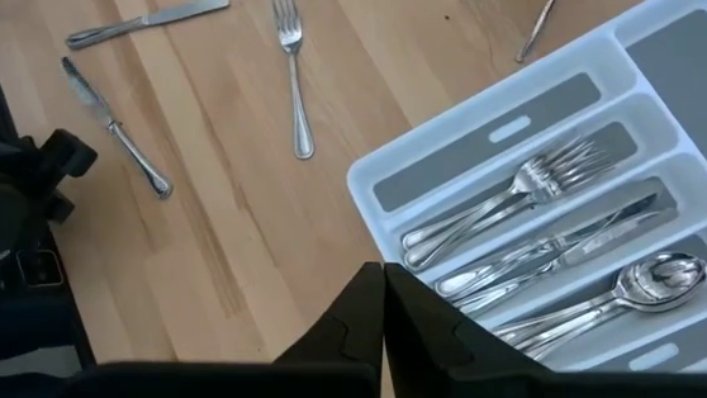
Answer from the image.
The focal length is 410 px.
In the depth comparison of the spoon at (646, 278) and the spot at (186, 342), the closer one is the spoon at (646, 278).
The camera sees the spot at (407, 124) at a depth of 421mm.
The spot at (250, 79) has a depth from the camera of 456mm.
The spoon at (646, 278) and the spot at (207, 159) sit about 432mm from each other.
